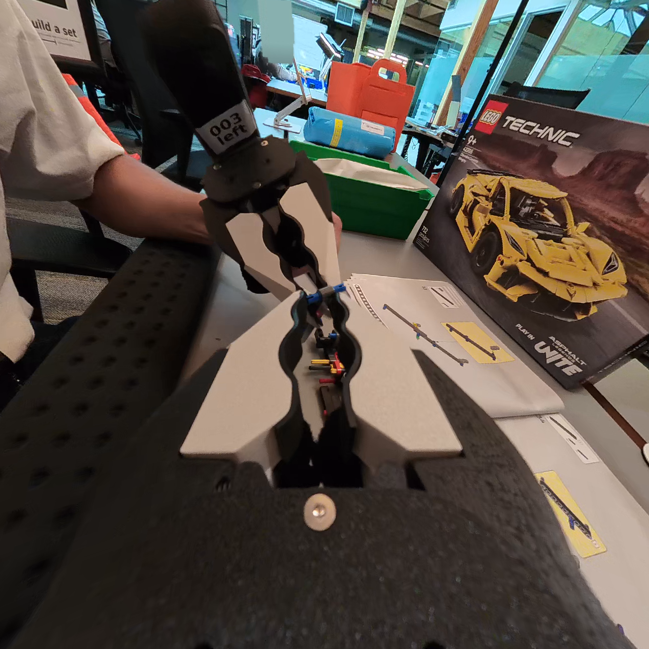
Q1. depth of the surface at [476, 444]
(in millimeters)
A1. 65 mm

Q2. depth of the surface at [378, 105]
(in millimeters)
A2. 1195 mm

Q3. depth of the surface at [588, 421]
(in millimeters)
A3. 322 mm

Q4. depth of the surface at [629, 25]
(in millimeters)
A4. 3474 mm

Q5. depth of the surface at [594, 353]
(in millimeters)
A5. 324 mm

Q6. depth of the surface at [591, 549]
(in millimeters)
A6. 215 mm

